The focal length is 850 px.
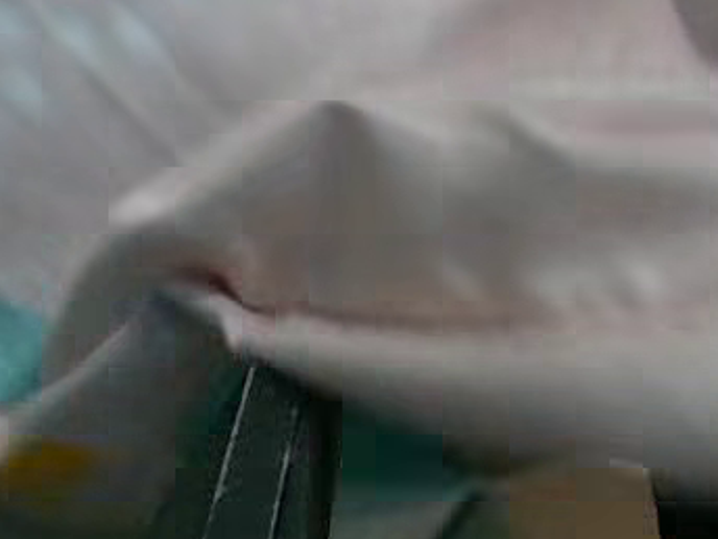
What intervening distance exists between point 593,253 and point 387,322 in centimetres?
2.0

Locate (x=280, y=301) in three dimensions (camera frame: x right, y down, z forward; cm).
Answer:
(-0.7, 0.3, 8.1)

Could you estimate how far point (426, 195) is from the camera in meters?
0.07

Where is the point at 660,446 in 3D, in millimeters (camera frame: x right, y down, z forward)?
(24, 14, 68)

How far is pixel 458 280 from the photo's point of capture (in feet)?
0.24

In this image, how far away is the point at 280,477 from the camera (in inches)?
2.98

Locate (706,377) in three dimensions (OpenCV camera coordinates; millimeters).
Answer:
(27, 8, 65)

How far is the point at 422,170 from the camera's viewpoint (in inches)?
2.86

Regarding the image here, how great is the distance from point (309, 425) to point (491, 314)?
0.061 feet

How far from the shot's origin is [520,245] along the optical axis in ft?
0.23

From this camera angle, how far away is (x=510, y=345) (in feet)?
0.24

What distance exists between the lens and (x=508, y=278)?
0.237 feet

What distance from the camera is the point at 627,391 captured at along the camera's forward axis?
0.215 ft

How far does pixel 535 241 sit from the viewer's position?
70mm
